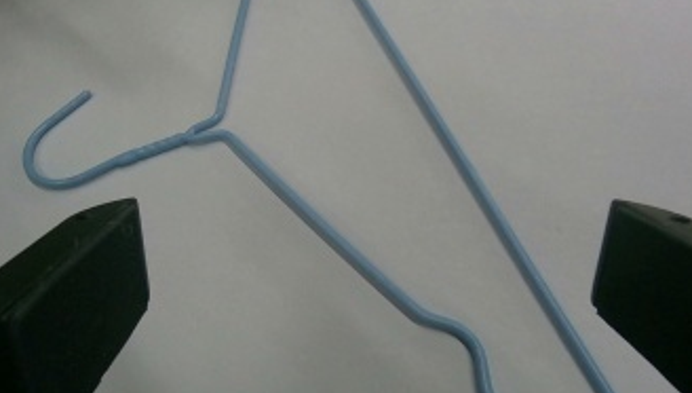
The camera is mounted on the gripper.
[request] Report the point-to-point distance between the spot at [674, 370] and the spot at [129, 248]. I need it in centimeters.
[reply] 9.7 cm
[request] The spot at [678, 155] and the spot at [520, 282]: distance? I need it in centimeters.
[reply] 10.2 cm
[request] What's the z-distance of the spot at [520, 282] from the camera? I need it in centimeters.
[reply] 19.1 cm
[request] Where along the depth axis is the spot at [674, 370], counting from the camera? I need it in centimeters.
[reply] 7.9 cm
[request] Is the spot at [129, 248] in front of the spot at [41, 231], as seen from the camera?
[reply] yes
[request] distance camera the spot at [534, 89]
I need it in centimeters.
[reply] 23.9 cm
[request] At what distance from the camera does the spot at [678, 155] appear? I need it in centimeters.
[reply] 21.8 cm
